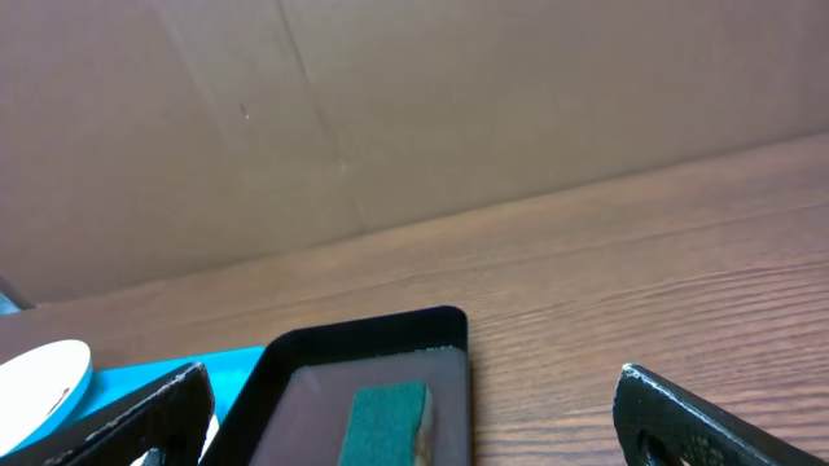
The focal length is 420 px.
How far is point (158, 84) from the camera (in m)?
0.576
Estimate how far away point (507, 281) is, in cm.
43.8
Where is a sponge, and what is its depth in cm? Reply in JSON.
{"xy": [386, 421], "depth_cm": 28.3}
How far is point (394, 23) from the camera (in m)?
0.520
